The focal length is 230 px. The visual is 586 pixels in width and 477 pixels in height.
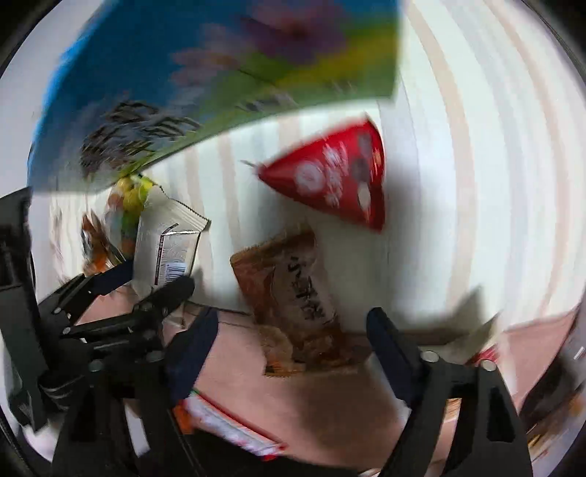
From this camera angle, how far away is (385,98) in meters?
0.10

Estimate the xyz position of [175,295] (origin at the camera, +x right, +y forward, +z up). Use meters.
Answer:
(-0.087, 0.148, -0.037)

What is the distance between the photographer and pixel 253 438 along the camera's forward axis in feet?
0.63

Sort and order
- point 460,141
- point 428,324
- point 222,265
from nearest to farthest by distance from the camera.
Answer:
1. point 460,141
2. point 428,324
3. point 222,265

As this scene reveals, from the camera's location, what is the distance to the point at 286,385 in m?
0.16

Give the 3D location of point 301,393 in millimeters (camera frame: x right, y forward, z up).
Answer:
(7, 160, -122)

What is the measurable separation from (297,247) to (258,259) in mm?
28

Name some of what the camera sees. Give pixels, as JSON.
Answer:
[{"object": "brown printed snack packet", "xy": [293, 294]}]

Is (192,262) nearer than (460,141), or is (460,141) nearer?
(460,141)

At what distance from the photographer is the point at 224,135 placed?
5.65 inches

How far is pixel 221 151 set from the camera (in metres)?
0.15

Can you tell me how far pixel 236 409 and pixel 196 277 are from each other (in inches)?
5.84

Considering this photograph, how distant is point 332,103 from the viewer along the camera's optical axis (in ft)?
0.37

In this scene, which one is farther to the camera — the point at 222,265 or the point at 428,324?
the point at 222,265

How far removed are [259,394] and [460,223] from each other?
0.681 feet

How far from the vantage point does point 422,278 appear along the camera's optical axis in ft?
0.37

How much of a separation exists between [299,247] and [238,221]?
0.05m

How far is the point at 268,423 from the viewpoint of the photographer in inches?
7.04
